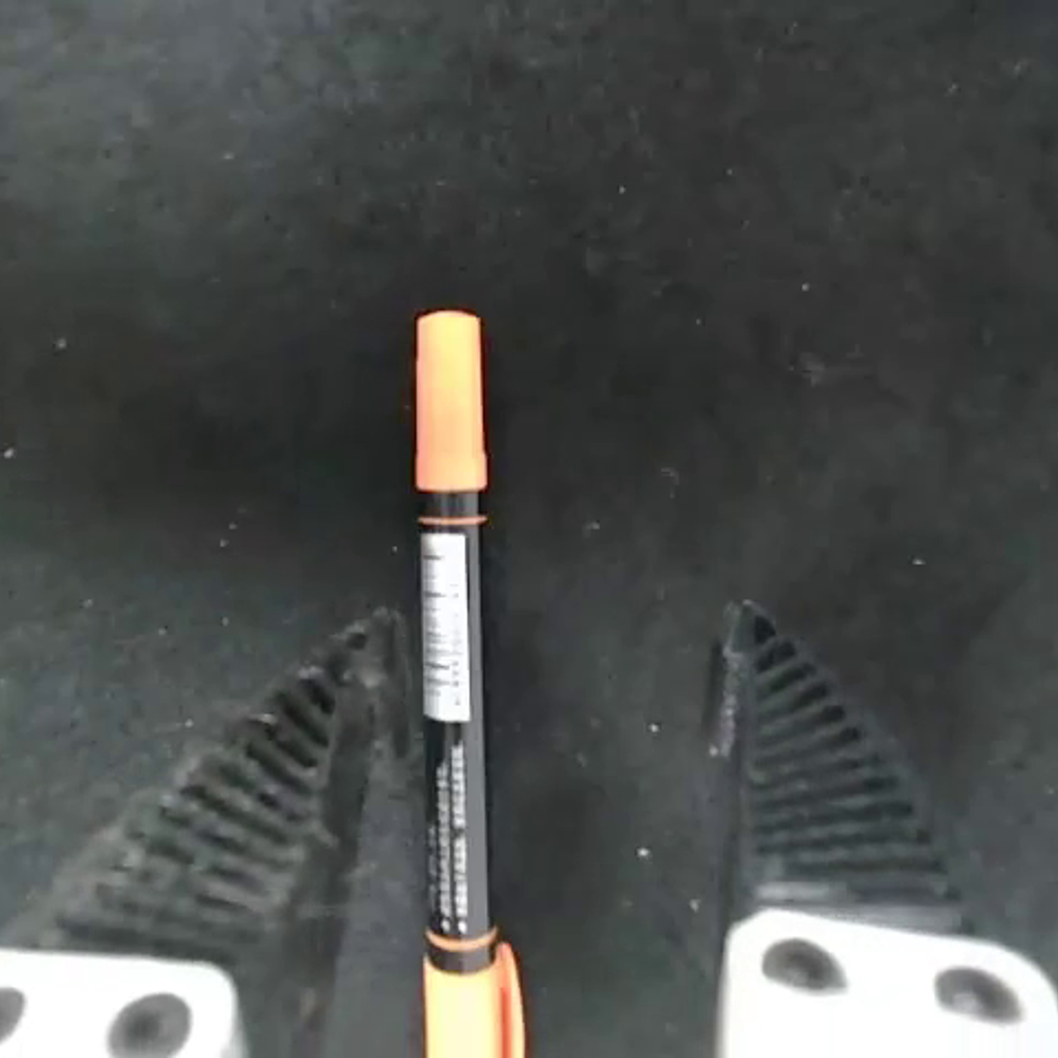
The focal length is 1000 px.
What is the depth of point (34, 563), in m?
0.152
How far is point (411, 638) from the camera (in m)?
0.160
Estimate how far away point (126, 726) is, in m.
0.156
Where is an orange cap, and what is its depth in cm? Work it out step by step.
Pixel: (450, 463)
Edge pixels: (450, 311), (450, 490)
Size in the image = 490 - 311 = 179 px
Actual size ≈ 2.6 cm
Depth = focal length × actual size / size in the image = 1000 × 2.6 / 179 = 14.5 cm
